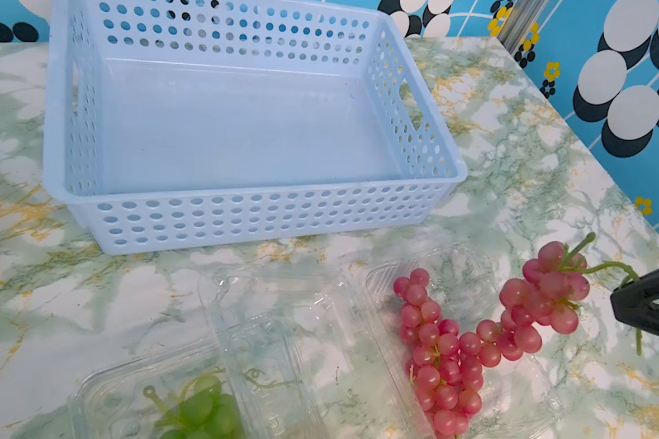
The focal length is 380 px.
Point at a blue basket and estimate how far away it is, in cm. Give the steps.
Location: (241, 220)
Opposite edges: (46, 108), (447, 129)
Apparent size = √((447 − 46)² + (129 − 108)²) = 402 px
Actual size ≈ 34.7 cm
Distance = focal length × actual size / apparent size = 380 × 34.7 / 402 = 32.8 cm
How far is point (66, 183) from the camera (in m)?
0.255
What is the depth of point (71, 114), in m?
0.288
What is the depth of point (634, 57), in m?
0.600
